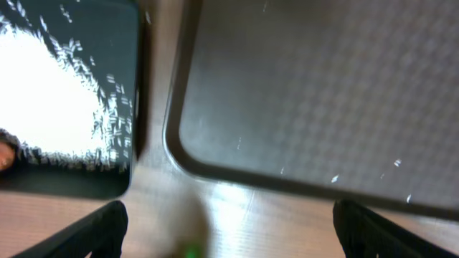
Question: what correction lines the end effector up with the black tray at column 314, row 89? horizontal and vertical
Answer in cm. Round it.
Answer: right: 8 cm, up: 0 cm

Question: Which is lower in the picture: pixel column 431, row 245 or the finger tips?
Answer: pixel column 431, row 245

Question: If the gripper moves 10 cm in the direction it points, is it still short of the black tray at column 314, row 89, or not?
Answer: yes

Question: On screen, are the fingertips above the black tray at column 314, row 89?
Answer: no

